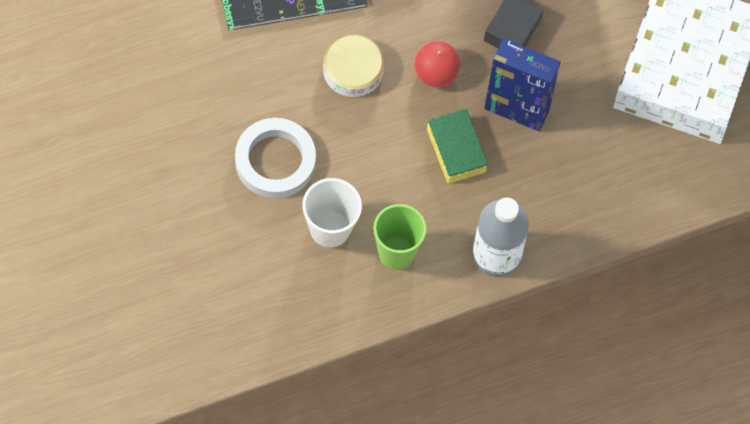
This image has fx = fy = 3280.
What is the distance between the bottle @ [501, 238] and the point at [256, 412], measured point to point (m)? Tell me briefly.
distance from the bottle @ [501, 238] to the point at [256, 412] is roughly 0.9 meters
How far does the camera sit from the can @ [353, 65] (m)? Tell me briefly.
In this image, the depth of the can @ [353, 65] is roughly 4.6 meters.
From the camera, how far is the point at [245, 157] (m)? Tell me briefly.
From the viewpoint of this photo, the point at [245, 157] is 4.5 meters away.
